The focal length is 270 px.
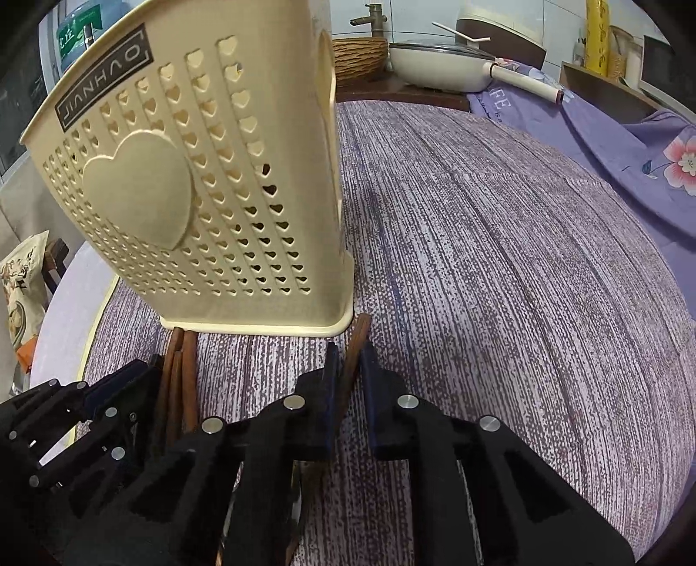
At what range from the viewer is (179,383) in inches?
4.72

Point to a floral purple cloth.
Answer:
(609, 153)

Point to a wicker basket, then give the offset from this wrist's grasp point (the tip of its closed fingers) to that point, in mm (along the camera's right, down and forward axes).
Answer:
[361,55], offset (34, -604, 366)

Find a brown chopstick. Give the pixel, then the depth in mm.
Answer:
(353,362), 123 mm

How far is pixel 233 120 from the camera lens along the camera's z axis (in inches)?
2.07

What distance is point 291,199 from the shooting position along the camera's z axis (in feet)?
0.243

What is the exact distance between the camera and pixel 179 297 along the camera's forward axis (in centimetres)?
12.1

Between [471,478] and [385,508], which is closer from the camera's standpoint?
[471,478]

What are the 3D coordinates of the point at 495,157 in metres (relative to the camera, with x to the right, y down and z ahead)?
(0.173, -0.145, 0.256)

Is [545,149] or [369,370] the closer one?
[369,370]

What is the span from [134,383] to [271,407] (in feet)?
0.301

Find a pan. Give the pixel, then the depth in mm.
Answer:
(440, 65), 426 mm

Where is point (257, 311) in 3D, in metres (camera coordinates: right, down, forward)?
(-0.044, 0.015, 0.126)

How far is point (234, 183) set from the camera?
6.8cm

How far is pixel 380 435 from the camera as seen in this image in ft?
0.221

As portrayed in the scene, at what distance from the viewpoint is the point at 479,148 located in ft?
0.886

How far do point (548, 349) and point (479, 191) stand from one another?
0.151 m

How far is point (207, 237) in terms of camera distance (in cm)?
8.6

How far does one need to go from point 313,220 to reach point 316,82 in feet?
0.142

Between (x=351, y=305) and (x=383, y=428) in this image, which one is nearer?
(x=383, y=428)

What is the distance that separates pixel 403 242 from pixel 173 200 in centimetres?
14.2
